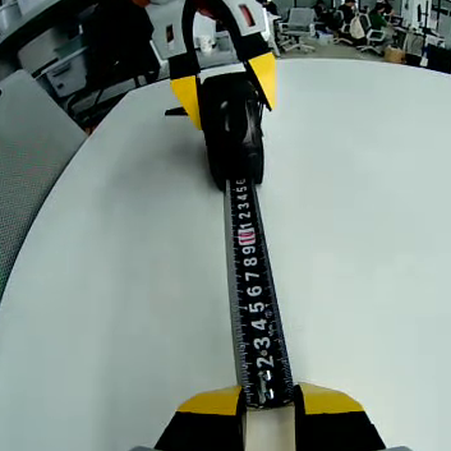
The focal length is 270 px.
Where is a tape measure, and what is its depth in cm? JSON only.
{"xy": [265, 371], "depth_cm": 12.0}
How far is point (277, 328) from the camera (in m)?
0.13
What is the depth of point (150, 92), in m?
0.46
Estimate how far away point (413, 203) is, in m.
0.20
